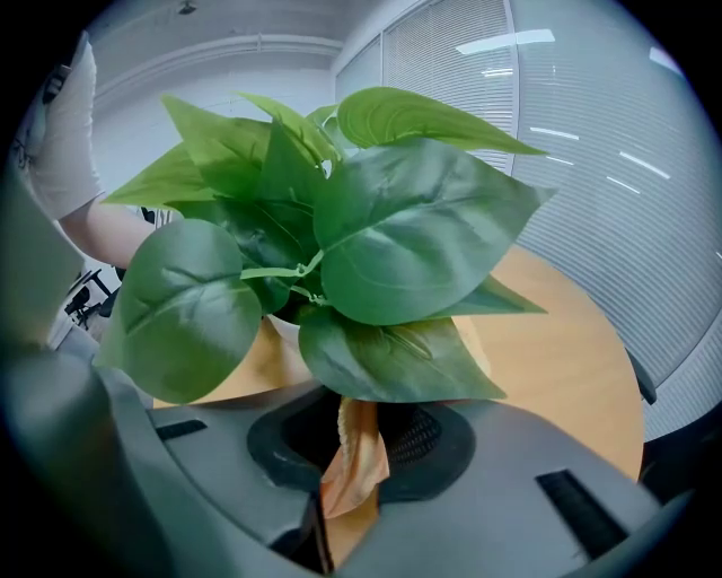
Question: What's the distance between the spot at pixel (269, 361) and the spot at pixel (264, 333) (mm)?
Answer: 45 mm

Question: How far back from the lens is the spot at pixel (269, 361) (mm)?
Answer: 171 mm

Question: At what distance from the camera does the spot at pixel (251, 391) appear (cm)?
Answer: 14.3 cm

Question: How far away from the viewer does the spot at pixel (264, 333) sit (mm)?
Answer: 201 mm

